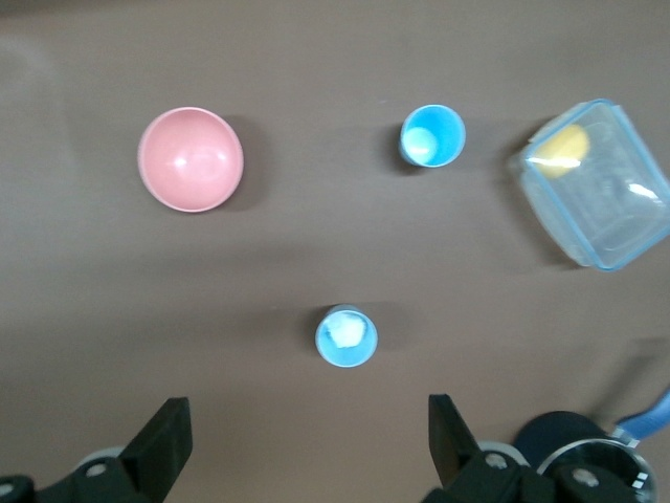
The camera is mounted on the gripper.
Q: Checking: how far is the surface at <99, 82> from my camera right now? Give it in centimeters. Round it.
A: 57cm
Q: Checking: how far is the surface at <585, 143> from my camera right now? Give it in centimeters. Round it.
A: 53cm
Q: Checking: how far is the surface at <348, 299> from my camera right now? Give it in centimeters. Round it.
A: 61cm
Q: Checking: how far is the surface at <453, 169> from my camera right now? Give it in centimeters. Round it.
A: 59cm
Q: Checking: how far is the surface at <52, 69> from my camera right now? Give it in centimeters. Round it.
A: 57cm
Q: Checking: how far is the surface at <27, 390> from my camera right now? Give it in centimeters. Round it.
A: 61cm
